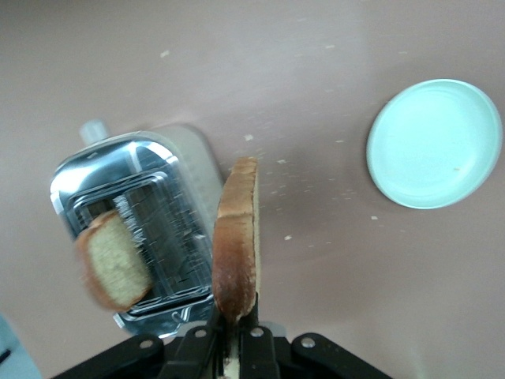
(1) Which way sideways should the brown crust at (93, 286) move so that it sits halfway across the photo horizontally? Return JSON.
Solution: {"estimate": "right"}
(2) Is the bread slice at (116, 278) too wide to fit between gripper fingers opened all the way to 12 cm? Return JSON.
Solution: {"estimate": false}
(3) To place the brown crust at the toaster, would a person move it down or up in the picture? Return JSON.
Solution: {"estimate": "up"}
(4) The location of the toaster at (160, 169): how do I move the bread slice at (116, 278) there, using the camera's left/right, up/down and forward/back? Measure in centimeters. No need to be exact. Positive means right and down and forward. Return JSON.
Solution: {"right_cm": 5, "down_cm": -12, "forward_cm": -1}
